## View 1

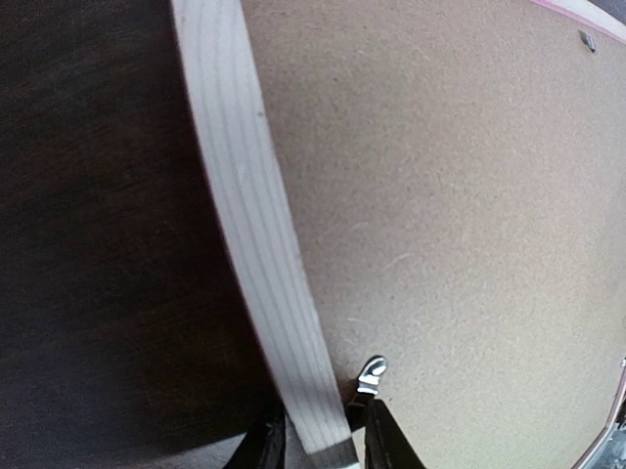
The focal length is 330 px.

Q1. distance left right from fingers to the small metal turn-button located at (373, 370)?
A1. Right by 0.6 inches.

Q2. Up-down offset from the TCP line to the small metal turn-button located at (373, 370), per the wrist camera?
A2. Up by 0.6 inches.

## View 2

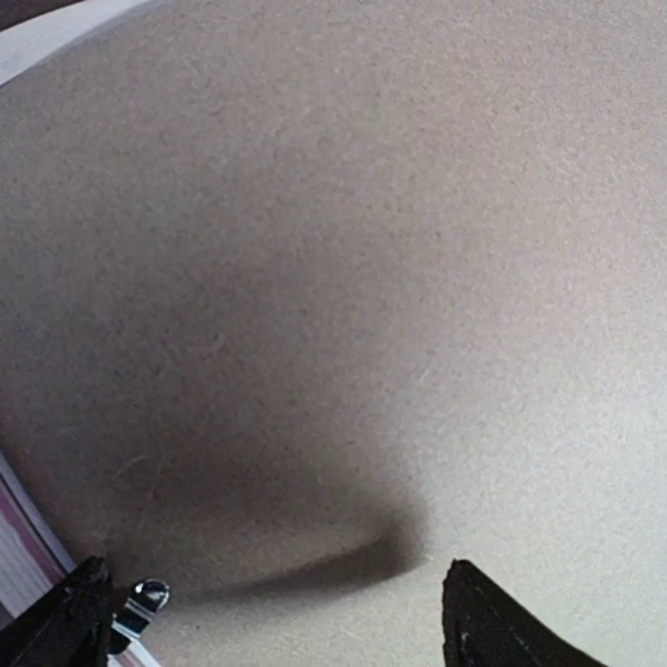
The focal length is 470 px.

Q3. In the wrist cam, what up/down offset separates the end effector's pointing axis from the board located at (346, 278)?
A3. Up by 2.4 inches.

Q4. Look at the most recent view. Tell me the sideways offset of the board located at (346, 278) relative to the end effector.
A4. Right by 0.5 inches.

